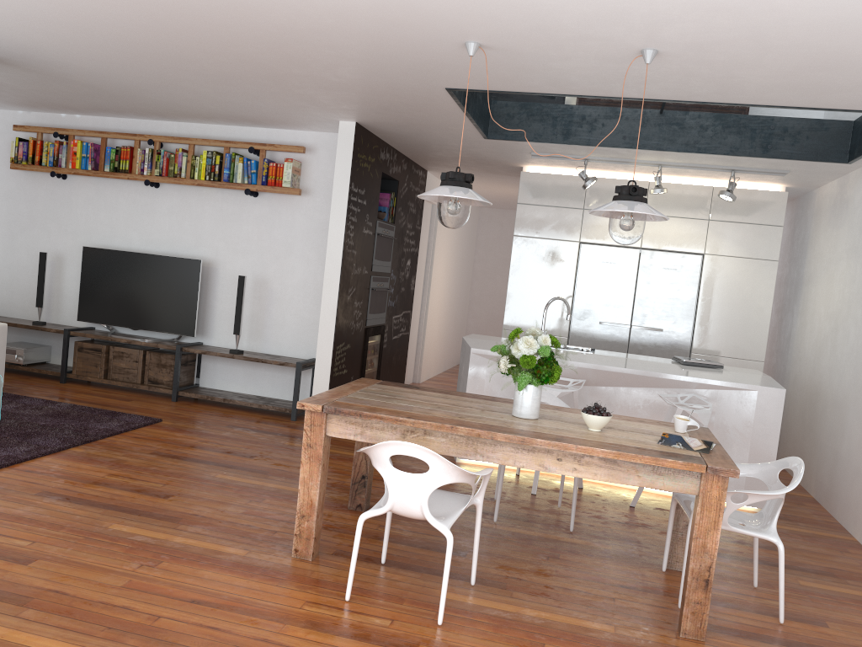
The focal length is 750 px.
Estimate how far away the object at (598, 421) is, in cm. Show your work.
Edges: (580, 413), (611, 417)
Real size: about 14.7 cm
Apparent size = sqrt((611 - 580)^2 + (417 - 413)^2) = 31 px
Depth = focal length * real size / apparent size = 750 * 14.7 / 31 = 355.6 cm
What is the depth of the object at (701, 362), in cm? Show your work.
Edges: (672, 359), (723, 367)
Real size: about 40.1 cm
Apparent size = sqrt((723 - 672)^2 + (367 - 359)^2) = 52 px
Depth = focal length * real size / apparent size = 750 * 40.1 / 52 = 578.4 cm
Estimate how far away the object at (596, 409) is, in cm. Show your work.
Edges: (581, 410), (611, 413)
Real size: about 14.3 cm
Apparent size = sqrt((611 - 581)^2 + (413 - 410)^2) = 30 px
Depth = focal length * real size / apparent size = 750 * 14.3 / 30 = 357.5 cm
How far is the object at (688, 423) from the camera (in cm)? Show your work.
Edges: (674, 425), (699, 425)
Real size: about 12.5 cm
Apparent size = 699 - 674 = 25 px
Depth = focal length * real size / apparent size = 750 * 12.5 / 25 = 375.0 cm
